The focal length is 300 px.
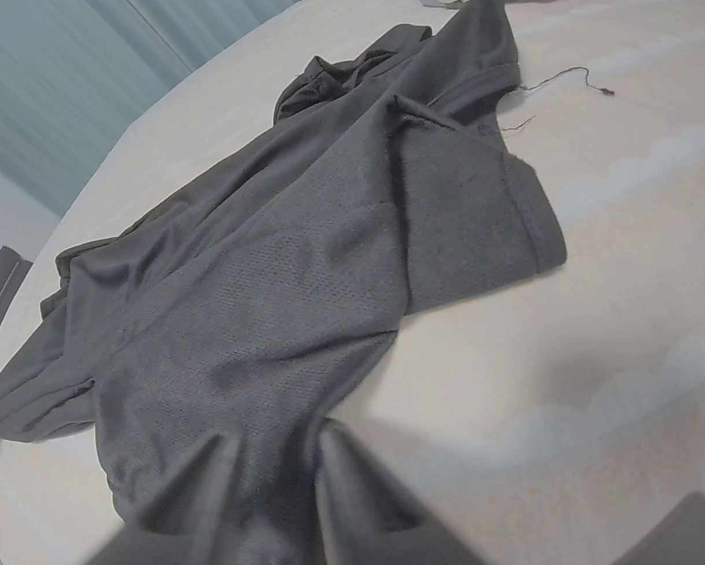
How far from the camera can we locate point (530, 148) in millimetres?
130

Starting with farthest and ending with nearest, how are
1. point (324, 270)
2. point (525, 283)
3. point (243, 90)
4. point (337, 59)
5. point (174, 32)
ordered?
point (174, 32) → point (243, 90) → point (337, 59) → point (324, 270) → point (525, 283)

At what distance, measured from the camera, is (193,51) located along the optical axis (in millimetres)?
1052

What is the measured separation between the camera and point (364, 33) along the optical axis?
0.960 ft

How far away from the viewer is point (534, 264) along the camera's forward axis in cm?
10.0

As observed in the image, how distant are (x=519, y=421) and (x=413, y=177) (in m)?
0.10

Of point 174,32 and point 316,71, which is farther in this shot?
point 174,32

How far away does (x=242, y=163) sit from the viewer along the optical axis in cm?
20.8

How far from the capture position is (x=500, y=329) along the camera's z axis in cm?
10.1

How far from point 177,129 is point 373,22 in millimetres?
361

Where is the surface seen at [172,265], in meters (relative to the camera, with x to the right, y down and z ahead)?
(-0.122, -0.011, 0.180)

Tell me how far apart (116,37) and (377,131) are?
1692 millimetres

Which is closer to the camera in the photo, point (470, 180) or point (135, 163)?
point (470, 180)

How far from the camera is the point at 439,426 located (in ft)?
0.30

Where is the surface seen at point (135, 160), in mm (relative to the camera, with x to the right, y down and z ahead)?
(-419, -245, 463)

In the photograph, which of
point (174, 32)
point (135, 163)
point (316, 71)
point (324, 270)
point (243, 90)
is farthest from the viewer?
point (174, 32)

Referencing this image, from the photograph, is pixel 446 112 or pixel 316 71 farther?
pixel 316 71

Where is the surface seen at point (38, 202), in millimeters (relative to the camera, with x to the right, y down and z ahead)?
(-2356, -617, 1432)

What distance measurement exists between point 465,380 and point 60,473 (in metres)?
0.26

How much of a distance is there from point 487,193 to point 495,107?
65 millimetres

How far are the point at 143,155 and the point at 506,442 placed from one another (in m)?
0.65

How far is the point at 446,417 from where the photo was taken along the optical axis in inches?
3.69

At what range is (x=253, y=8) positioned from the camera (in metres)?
0.97
